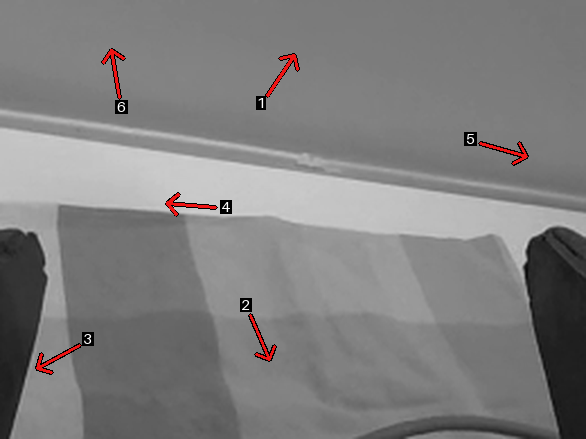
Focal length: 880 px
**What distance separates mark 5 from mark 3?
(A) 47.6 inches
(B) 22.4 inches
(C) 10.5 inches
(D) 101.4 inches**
B

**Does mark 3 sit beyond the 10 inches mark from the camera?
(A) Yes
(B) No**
A

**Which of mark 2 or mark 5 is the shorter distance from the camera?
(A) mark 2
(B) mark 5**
A

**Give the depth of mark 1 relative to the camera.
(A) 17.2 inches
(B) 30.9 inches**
B

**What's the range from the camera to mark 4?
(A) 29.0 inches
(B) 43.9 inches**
A

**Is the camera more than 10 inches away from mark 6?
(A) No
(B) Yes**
B

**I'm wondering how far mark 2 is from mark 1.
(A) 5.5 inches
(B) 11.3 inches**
B

